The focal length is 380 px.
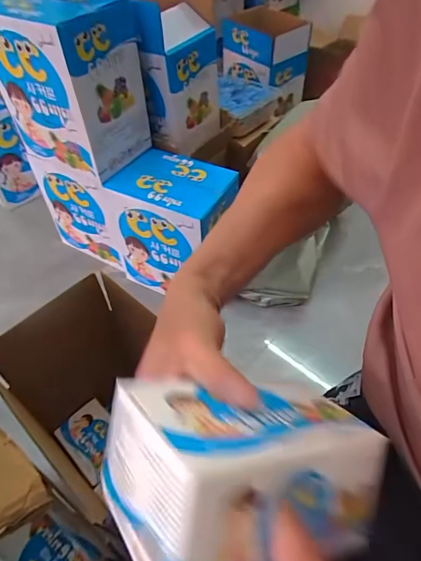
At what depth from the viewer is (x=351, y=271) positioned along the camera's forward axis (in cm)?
128.0

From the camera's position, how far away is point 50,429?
2.602 feet

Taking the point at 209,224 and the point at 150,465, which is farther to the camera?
the point at 209,224

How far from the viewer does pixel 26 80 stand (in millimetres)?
895

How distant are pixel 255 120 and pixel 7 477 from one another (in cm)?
128.5

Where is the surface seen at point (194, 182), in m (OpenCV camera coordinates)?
(-0.042, -0.257, 1.007)

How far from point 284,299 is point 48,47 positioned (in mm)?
858

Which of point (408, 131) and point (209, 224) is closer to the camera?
point (408, 131)

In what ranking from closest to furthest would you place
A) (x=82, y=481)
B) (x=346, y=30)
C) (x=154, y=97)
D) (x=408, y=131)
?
(x=408, y=131)
(x=82, y=481)
(x=154, y=97)
(x=346, y=30)

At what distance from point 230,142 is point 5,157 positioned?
2.722 ft

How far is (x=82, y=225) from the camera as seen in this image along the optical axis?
1237mm

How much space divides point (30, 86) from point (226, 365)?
922 millimetres

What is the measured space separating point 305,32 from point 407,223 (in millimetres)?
1618

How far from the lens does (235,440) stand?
0.202m

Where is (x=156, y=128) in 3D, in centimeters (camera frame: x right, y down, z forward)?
(-16.0, -44.7, 112.6)

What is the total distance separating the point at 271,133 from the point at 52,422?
1.060 m

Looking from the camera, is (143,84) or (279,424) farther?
(143,84)

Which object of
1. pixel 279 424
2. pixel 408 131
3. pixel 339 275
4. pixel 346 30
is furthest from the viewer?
pixel 346 30

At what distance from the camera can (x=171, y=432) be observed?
0.197 metres

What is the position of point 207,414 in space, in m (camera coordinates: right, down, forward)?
(-0.002, 0.078, 0.225)

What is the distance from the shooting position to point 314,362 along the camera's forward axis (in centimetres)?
124.6

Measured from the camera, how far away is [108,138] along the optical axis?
977 mm

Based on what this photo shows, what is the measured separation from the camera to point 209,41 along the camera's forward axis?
105.1 cm
